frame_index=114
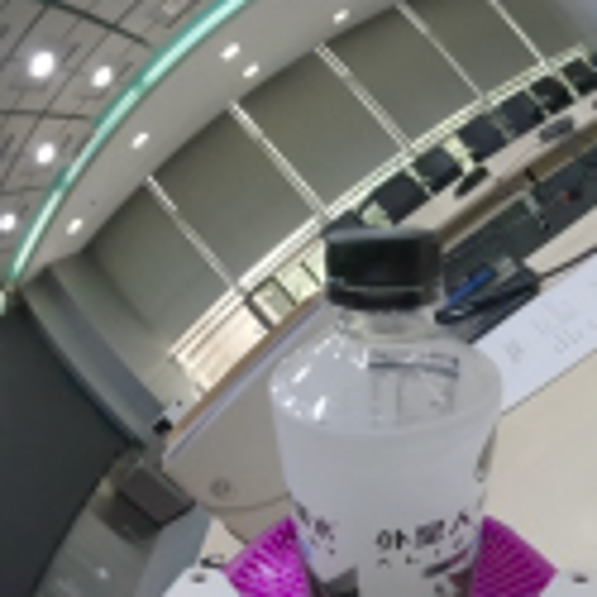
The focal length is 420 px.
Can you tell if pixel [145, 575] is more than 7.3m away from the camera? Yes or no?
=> No
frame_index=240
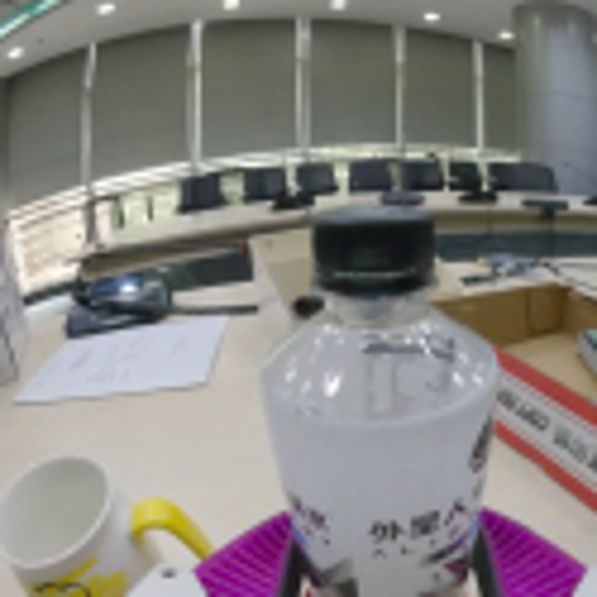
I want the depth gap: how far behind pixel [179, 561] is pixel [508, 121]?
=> Roughly 5.38m
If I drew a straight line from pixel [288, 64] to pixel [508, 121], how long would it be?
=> Roughly 3.51m
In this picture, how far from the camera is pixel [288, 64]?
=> Roughly 4.76m
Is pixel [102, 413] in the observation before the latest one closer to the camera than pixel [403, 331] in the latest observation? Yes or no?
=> No
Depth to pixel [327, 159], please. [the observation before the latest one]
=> Roughly 5.05m
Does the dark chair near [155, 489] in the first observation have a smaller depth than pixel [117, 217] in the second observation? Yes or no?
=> Yes
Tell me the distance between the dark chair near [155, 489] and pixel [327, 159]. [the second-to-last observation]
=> Roughly 4.16m
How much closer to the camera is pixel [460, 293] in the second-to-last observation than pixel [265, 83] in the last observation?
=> 4.06m
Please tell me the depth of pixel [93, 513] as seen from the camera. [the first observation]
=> Roughly 3.22m
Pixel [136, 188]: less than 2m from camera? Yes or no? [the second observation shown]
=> No
